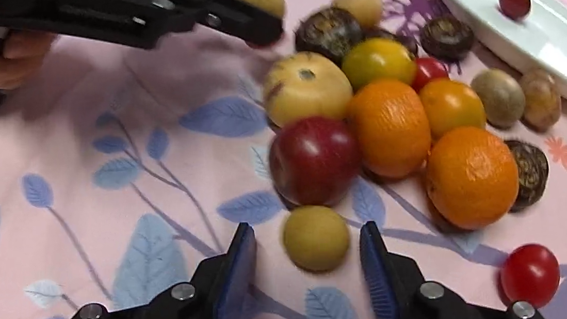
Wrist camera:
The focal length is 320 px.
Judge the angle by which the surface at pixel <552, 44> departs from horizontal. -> 4°
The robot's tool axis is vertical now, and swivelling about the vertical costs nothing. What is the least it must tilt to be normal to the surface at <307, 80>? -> 6°
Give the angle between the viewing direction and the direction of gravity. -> 35°
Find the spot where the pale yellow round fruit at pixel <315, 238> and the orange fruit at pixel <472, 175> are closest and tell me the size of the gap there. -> 0.04 m
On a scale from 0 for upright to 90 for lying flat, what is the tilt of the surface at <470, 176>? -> 55°
